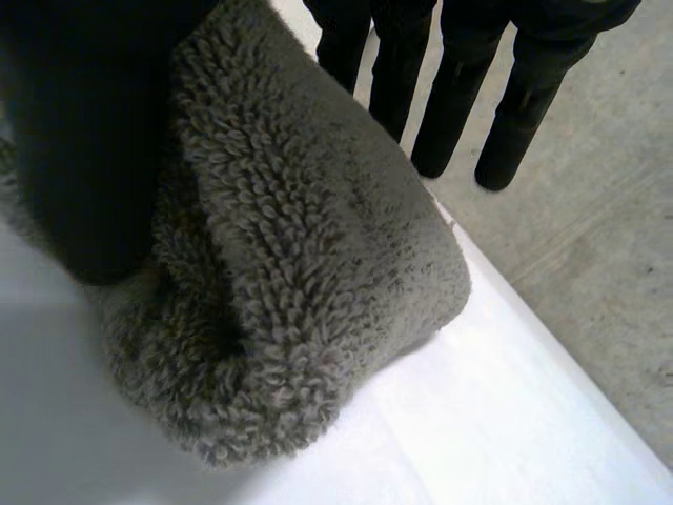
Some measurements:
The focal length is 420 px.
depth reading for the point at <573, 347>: 59 centimetres
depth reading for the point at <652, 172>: 56 centimetres
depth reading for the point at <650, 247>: 55 centimetres
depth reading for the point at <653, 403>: 53 centimetres
